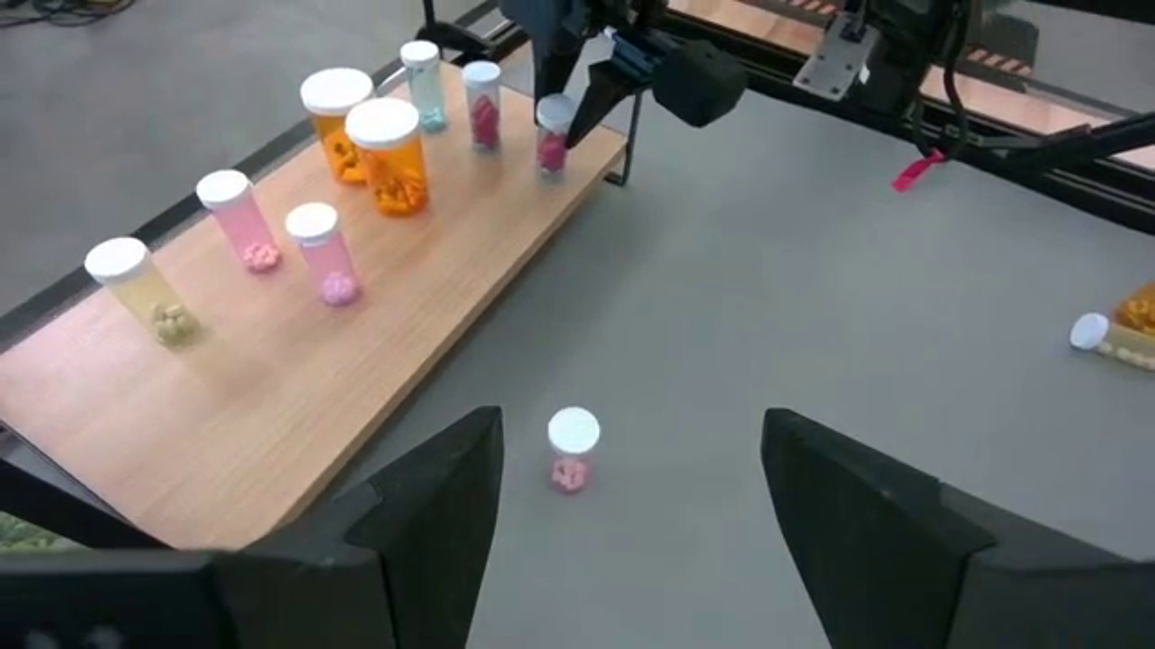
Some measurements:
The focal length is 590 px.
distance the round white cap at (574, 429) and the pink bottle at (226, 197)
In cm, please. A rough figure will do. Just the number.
23

